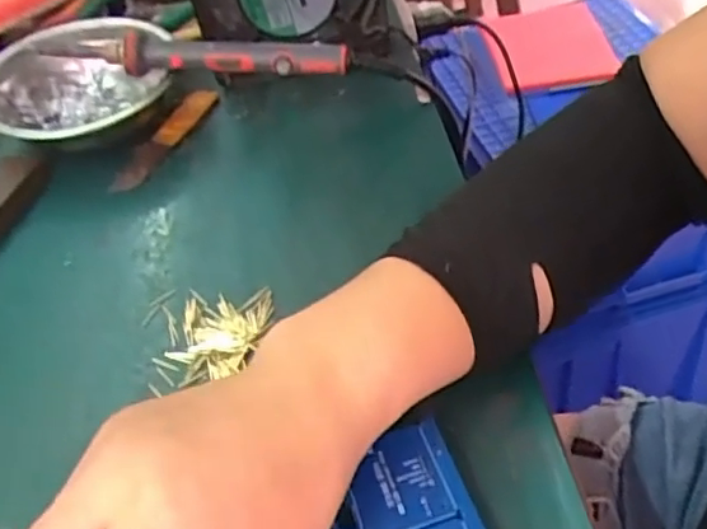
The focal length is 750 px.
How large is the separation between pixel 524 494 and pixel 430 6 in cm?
54.9

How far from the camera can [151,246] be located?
412 mm

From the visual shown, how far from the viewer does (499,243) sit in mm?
336

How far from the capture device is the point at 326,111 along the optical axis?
1.605ft

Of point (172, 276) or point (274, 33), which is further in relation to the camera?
point (274, 33)

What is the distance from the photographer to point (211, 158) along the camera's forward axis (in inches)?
18.48

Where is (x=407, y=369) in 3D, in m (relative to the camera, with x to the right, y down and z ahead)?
(0.020, 0.039, 0.283)

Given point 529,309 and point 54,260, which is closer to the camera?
point 529,309

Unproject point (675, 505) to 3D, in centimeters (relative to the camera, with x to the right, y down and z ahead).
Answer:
(17.3, 12.9, 40.5)

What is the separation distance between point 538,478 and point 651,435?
190 mm

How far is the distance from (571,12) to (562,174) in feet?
3.009

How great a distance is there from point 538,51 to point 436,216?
895 millimetres

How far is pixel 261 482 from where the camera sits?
21.7 cm

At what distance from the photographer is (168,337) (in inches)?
14.31

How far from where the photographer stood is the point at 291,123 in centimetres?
48.5

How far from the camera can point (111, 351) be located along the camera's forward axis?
36.3 centimetres

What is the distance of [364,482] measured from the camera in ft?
0.906

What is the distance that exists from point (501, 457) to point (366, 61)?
26.7 cm

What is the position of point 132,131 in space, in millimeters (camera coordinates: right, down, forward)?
(-138, -83, 472)

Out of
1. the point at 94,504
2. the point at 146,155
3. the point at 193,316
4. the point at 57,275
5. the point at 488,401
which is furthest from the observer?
the point at 146,155

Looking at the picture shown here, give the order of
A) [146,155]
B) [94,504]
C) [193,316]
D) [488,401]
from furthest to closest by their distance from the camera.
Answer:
[146,155] > [193,316] > [488,401] > [94,504]

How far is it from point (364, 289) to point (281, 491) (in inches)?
3.88

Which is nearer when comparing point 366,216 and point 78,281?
point 78,281
